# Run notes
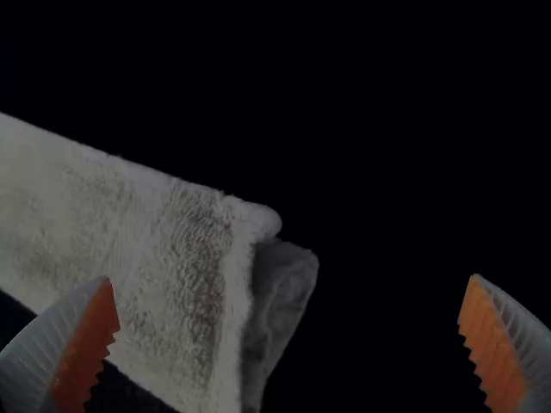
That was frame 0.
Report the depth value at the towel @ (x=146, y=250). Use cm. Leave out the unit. 18.5
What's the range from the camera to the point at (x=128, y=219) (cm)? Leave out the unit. 19.4
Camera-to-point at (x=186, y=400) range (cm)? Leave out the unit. 17.2
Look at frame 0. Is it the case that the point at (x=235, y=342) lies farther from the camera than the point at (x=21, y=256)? Nope
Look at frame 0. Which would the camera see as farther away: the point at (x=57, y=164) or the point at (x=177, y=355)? point at (x=57, y=164)
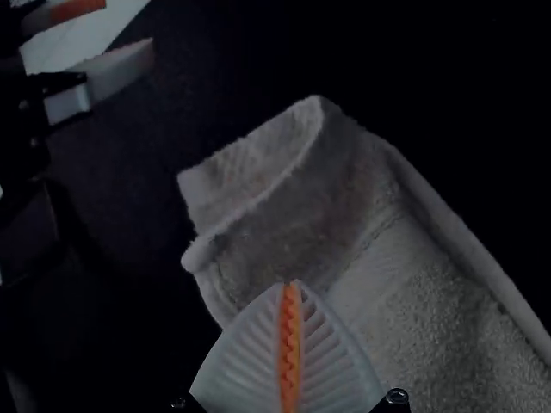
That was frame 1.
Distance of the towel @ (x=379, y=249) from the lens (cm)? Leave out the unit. 19.3
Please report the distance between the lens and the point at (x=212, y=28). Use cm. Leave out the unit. 33.4
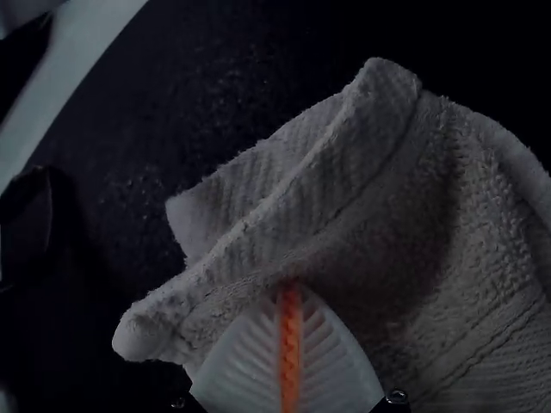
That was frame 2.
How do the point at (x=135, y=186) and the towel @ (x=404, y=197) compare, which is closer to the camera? towel @ (x=404, y=197)
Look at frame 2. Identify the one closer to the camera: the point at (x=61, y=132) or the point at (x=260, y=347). point at (x=260, y=347)
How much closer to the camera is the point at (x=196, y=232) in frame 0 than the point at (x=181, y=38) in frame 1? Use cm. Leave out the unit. 17.6
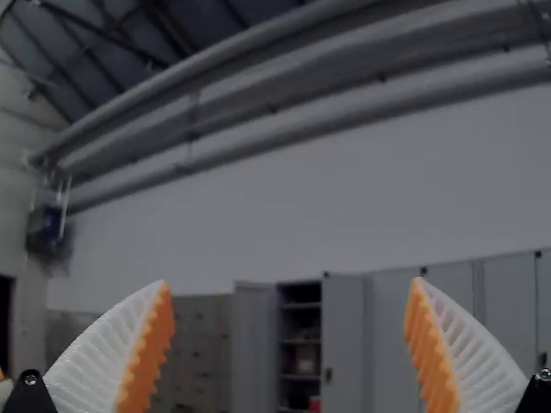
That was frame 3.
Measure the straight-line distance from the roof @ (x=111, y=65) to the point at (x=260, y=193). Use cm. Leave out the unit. 257.1
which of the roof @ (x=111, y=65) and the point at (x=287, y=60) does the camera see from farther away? roof @ (x=111, y=65)
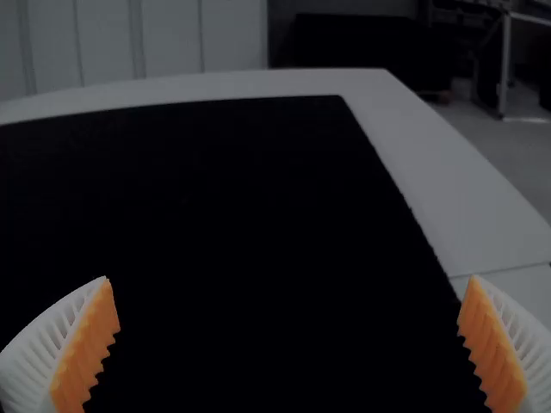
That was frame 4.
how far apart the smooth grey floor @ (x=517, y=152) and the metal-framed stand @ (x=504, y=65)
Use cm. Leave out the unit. 66.2
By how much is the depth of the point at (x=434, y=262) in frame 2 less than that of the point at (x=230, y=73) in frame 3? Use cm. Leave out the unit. 441.1
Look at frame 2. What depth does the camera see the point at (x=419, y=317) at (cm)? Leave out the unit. 12.9
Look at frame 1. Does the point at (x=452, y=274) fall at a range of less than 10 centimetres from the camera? Nope
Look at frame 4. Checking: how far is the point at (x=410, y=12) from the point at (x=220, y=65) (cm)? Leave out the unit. 174.7
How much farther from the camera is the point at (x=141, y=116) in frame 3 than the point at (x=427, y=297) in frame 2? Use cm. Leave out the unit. 520.7
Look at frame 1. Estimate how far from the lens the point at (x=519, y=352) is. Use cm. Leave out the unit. 16.0
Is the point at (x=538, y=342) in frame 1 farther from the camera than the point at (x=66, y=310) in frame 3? Nope
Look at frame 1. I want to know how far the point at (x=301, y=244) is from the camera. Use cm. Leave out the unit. 19.6
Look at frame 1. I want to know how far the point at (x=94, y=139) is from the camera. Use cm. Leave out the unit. 36.9
